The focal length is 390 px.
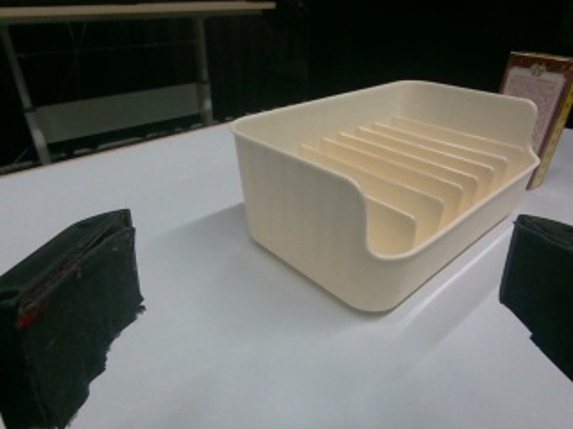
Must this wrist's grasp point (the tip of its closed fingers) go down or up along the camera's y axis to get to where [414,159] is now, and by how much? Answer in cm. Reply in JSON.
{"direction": "up", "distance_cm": 4.8}

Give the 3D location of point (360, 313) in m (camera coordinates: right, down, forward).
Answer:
(0.046, 0.062, 0.243)

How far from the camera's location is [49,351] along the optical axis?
0.063 meters

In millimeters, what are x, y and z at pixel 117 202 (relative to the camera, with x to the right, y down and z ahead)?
(-158, -11, 360)

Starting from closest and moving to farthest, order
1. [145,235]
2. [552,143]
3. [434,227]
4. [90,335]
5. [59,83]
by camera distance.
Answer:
[90,335] → [434,227] → [145,235] → [552,143] → [59,83]

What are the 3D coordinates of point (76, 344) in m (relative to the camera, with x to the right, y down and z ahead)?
(-0.039, 0.024, 0.071)

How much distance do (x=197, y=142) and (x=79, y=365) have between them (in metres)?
0.451

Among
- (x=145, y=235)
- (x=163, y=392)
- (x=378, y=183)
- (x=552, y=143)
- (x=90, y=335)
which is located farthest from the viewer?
(x=552, y=143)

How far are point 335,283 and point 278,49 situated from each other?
1979mm

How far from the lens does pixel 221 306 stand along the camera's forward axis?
247 millimetres

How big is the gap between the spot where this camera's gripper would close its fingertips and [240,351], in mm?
129

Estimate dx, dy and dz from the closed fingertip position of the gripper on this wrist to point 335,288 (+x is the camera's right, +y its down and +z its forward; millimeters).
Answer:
(22, 39, 130)

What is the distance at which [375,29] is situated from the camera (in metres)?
1.162

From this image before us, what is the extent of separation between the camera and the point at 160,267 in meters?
0.280

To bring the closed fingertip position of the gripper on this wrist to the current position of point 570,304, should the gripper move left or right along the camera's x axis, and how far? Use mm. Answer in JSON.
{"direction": "right", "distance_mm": 44}

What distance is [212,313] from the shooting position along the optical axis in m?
0.242

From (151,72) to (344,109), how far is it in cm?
160.9

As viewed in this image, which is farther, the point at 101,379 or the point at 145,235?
the point at 145,235

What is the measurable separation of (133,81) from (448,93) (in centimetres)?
162.8

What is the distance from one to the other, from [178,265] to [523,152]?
0.295 m

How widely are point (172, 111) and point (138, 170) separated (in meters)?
1.506

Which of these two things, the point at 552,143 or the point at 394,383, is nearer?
the point at 394,383

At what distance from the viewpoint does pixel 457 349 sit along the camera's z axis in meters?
0.219

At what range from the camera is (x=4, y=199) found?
364mm

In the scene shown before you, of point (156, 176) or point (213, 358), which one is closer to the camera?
point (213, 358)

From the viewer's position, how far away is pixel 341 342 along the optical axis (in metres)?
0.223

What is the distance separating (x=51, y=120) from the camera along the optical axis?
5.092 feet
